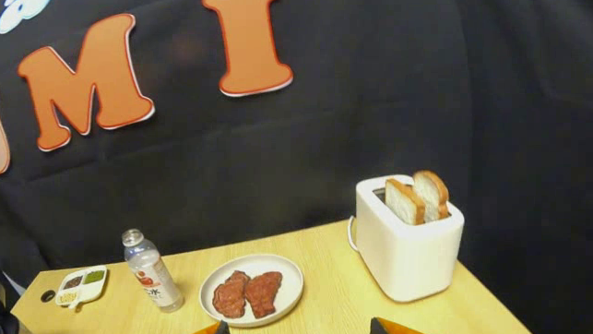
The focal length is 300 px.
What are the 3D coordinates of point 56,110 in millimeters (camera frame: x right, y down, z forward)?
(-585, -179, 543)

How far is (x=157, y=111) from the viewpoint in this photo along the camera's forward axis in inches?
23.58

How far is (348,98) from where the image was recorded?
0.66 meters

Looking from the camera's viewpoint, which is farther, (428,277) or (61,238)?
(61,238)

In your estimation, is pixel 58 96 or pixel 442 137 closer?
pixel 58 96

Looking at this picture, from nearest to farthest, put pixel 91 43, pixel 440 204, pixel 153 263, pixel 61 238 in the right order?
1. pixel 440 204
2. pixel 153 263
3. pixel 91 43
4. pixel 61 238

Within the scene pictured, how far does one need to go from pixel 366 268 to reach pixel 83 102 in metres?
0.74

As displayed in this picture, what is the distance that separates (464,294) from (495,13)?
2.524 ft

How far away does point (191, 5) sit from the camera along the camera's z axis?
533 millimetres

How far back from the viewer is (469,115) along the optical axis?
722 millimetres

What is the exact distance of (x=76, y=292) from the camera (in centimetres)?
51.7

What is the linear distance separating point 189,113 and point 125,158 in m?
0.20

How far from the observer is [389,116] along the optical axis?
2.258ft

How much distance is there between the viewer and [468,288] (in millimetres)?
399

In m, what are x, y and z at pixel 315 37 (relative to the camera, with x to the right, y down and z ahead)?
(0.043, -0.327, 0.602)

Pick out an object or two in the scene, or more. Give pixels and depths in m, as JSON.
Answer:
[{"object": "little sauce dish", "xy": [80, 286], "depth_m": 0.540}, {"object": "wooden table", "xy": [346, 291], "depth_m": 0.464}, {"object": "white toaster", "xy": [409, 249], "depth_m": 0.361}, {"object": "small bottle", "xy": [150, 272], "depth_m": 0.432}]

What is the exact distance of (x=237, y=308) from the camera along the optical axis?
442mm

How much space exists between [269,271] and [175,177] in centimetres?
33.0
